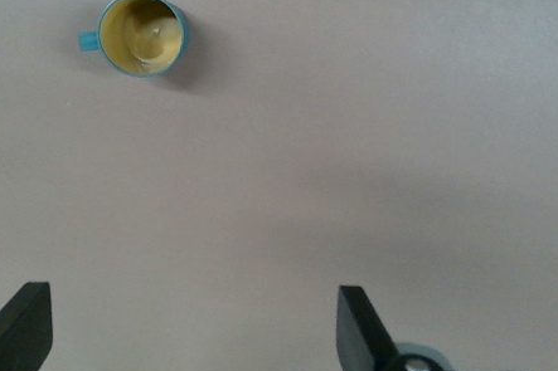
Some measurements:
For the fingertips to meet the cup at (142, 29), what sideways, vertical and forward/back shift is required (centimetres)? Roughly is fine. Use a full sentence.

The TCP reaches the cup at (142, 29) after a tool-frame translation of 9 centimetres left, 12 centimetres up and 41 centimetres forward.

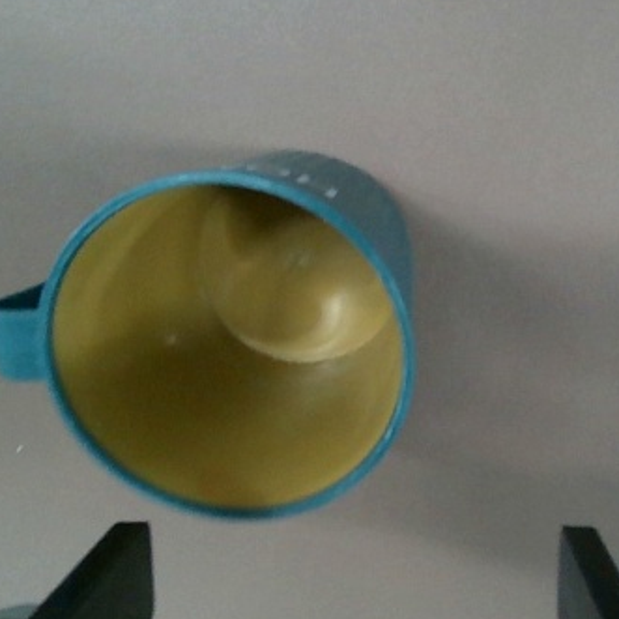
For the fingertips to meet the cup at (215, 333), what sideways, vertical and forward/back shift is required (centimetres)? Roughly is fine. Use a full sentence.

The TCP reaches the cup at (215, 333) after a tool-frame translation of 6 centimetres left, 3 centimetres up and 9 centimetres forward.

